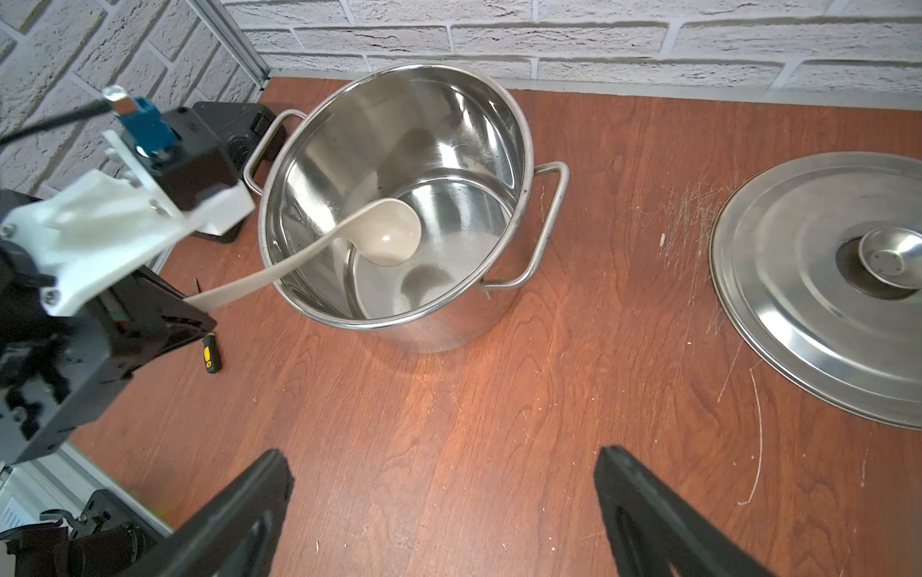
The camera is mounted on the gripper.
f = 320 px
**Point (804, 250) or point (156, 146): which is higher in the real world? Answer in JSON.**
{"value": "point (156, 146)"}

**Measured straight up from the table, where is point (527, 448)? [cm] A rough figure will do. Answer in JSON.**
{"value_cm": 0}

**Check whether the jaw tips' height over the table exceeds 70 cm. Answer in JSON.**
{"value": false}

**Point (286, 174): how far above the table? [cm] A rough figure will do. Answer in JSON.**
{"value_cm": 14}

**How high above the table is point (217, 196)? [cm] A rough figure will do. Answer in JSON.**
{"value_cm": 28}

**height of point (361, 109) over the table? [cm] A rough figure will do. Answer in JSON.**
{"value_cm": 13}

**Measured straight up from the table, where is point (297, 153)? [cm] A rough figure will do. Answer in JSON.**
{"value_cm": 14}

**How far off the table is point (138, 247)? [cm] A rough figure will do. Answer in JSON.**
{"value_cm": 29}

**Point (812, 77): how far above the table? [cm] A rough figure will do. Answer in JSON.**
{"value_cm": 0}

